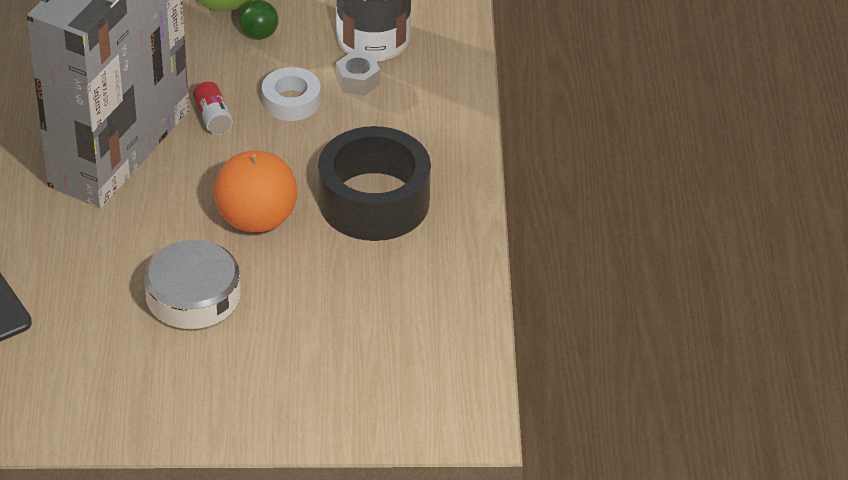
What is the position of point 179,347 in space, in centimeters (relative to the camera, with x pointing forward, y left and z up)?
(216.0, 21.6, -9.5)

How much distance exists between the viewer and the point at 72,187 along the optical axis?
227.9 cm

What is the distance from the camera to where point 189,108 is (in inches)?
93.64

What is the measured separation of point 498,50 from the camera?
3456mm

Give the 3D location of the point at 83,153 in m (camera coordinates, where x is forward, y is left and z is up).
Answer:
(2.237, 0.312, 0.079)

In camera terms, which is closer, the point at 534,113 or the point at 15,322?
the point at 15,322

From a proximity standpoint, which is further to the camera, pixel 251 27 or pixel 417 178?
pixel 251 27

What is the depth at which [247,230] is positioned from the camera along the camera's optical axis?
2.240 m

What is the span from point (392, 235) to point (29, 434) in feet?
1.282

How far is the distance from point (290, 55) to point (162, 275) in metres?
0.355

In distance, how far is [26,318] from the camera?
216.9 centimetres

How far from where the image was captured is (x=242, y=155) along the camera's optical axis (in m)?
2.236

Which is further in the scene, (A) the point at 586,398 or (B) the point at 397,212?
(A) the point at 586,398

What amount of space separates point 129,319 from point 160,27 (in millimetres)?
278

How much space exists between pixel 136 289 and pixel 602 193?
3.826 feet

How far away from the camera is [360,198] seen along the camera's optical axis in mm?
2228

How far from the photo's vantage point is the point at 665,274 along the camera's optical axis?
124.20 inches
